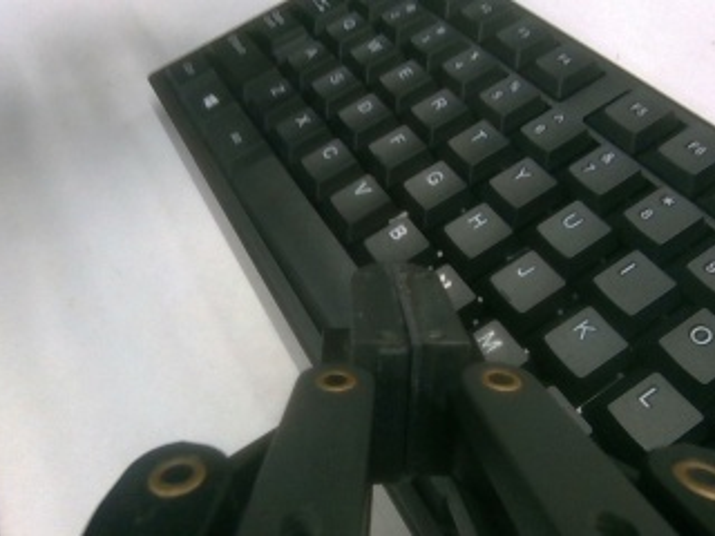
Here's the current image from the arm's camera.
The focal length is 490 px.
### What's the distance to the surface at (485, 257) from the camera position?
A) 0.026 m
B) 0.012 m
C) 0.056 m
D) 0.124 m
D)

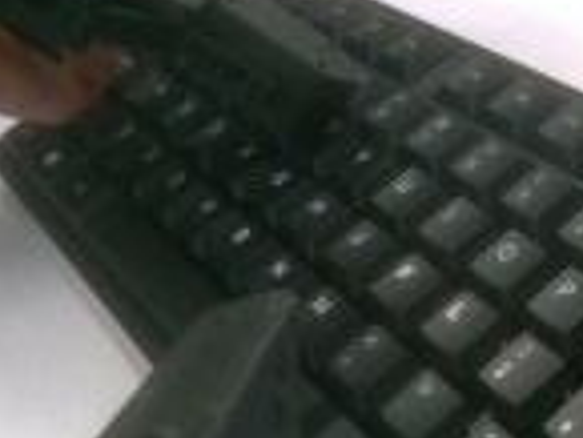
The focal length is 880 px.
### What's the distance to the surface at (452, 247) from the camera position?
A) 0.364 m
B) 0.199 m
B)

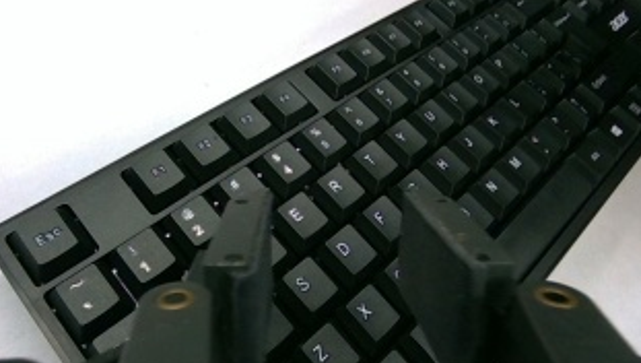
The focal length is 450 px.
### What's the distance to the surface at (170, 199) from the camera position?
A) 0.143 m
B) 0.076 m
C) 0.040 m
A)

